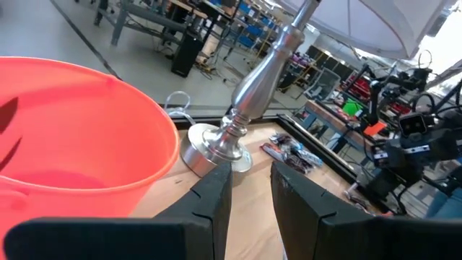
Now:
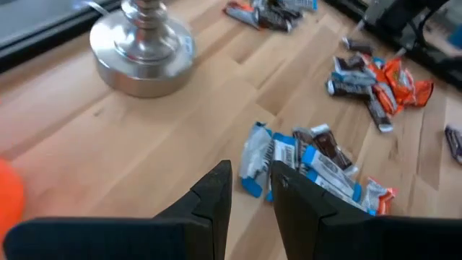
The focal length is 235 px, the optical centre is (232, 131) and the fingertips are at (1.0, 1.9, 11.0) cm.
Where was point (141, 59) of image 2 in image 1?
[217, 152]
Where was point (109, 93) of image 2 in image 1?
[187, 171]
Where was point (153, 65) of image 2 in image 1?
[225, 159]
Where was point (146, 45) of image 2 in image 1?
[225, 144]
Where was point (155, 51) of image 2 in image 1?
[228, 151]
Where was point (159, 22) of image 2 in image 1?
[240, 135]
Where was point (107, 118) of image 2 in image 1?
[183, 187]
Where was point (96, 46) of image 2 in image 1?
[191, 136]
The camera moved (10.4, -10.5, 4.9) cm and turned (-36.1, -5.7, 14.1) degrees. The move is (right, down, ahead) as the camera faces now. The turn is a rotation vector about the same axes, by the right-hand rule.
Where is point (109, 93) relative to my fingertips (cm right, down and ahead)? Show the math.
Same point in image 1: (187, 171)
Lens distortion: small
Corrected for the turn = (187, 171) rotated by (36.1, 5.7, -14.1) degrees = (201, 24)
Disparity in x = 201 - 109 = 92 px
Pixels from centre = 201 - 232 = -31 px
Depth = (focal length * move right - pixels from centre * move ahead) / disparity = (235 * 10.4 - (-31) * 4.9) / 92 = (2444 - (-151.9)) / 92 = 2595.9 / 92 = 28.2 cm
Right of the camera ~ -15.0 cm
Down from the camera ~ -4.7 cm
Offset = (right, down, depth) - fingertips = (-15.0, -4.7, 28.2) - (1.0, 1.9, 11.0) = (-16.0, -6.6, 17.2) cm
Between the fingers? no
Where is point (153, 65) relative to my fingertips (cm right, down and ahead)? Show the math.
Same point in image 1: (225, 159)
Lens distortion: small
Corrected for the turn = (225, 159) rotated by (36.1, 5.7, -14.1) degrees = (237, -2)
Disparity in x = 237 - 153 = 84 px
Pixels from centre = 237 - 232 = 5 px
Depth = (focal length * move right - pixels from centre * move ahead) / disparity = (235 * 10.4 - 5 * 4.9) / 84 = (2444 - 24.5) / 84 = 2419.5 / 84 = 28.8 cm
Right of the camera ~ -9.8 cm
Down from the camera ~ -8.2 cm
Offset = (right, down, depth) - fingertips = (-9.8, -8.2, 28.8) - (1.0, 1.9, 11.0) = (-10.8, -10.1, 17.8) cm
Between the fingers? no
